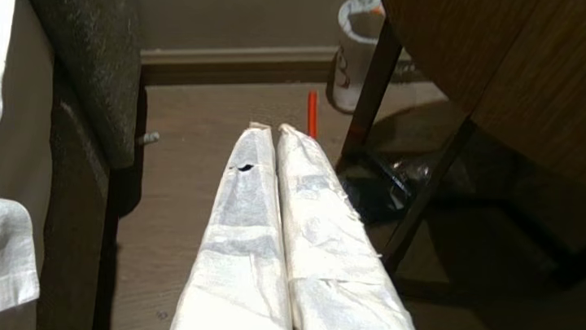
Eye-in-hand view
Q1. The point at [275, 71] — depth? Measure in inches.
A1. Roughly 38.0 inches.

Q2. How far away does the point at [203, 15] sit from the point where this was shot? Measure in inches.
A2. It's 33.2 inches away.

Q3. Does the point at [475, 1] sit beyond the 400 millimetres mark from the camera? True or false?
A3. false

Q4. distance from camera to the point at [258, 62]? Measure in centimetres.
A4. Looks like 94.1 centimetres.

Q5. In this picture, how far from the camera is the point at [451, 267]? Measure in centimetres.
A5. Maybe 80.8 centimetres.

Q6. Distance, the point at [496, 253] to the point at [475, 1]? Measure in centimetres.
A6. Around 57.6 centimetres, point to point.

